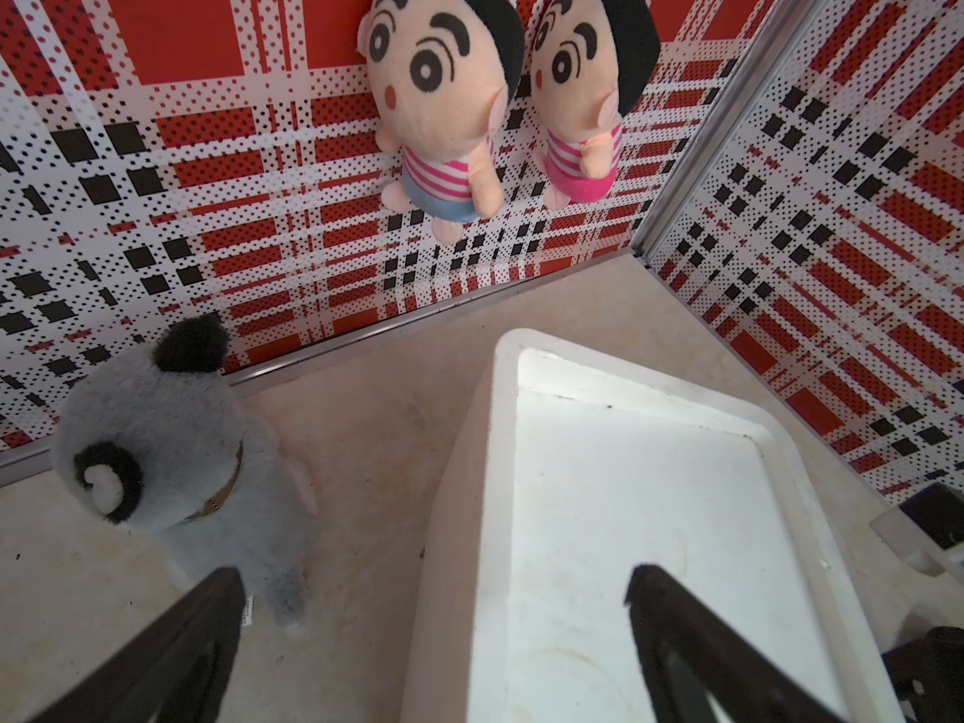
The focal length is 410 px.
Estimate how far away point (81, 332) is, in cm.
39.6
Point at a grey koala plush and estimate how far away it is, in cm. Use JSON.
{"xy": [165, 458], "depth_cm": 24.7}
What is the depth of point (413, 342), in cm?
57.1
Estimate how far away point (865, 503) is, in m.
0.521
